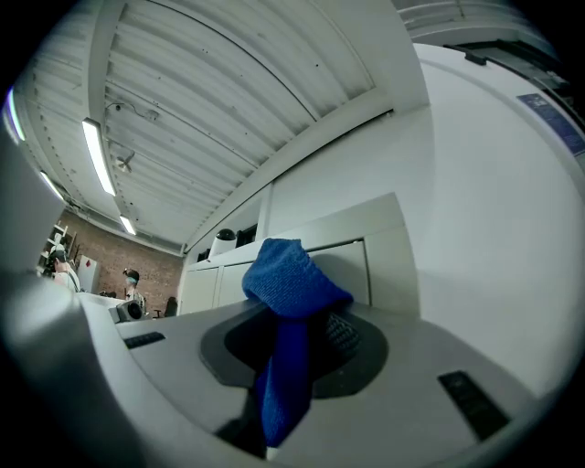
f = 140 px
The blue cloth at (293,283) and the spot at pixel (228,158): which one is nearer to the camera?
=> The blue cloth at (293,283) is closest.
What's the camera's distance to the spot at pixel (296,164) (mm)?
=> That's 1114 millimeters.
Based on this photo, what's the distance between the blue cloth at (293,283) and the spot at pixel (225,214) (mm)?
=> I'd say 1992 millimeters.
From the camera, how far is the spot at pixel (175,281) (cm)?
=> 371.2 centimeters or so.
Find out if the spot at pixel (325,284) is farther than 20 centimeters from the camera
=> No
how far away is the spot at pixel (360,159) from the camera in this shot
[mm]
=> That's 674 millimeters.
